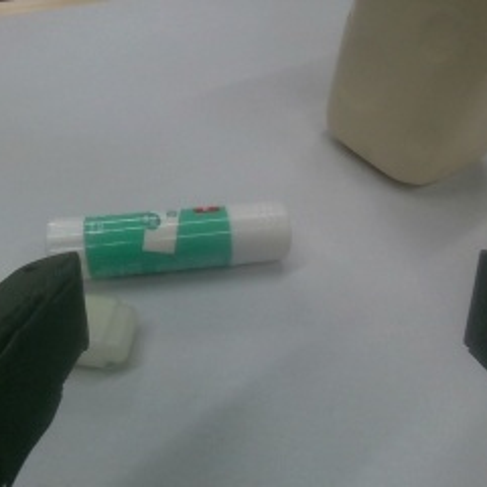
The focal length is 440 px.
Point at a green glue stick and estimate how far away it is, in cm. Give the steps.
Position in the image: (145, 242)
Edges: (49, 251), (288, 231)
Apparent size = sqrt((288 - 49)^2 + (251 - 231)^2) = 240 px
Real size ≈ 9.5 cm
Distance = focal length * real size / apparent size = 440 * 9.5 / 240 = 17.4 cm
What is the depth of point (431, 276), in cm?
20.1
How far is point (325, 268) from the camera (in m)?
0.199
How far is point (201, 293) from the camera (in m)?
0.185
